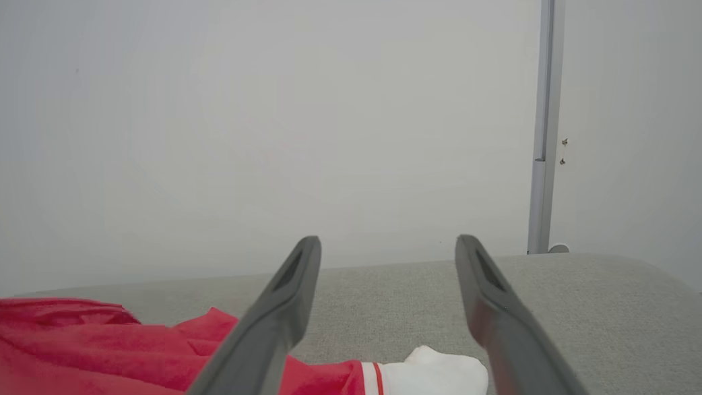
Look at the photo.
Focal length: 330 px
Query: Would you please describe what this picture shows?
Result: Two grey gripper fingers reach over a crumpled red and white cloth item lying on a grey surface, with a pale wall and a grey vertical post behind.
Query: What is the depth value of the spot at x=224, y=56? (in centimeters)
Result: 56
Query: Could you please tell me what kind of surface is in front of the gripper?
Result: A grey, fabric-like surface
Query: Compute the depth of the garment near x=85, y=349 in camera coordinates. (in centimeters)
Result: 28
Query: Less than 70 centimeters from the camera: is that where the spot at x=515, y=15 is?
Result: yes
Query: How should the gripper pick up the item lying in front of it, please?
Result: Pinch a raised fold and lift gently
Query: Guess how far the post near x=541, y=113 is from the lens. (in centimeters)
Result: 59
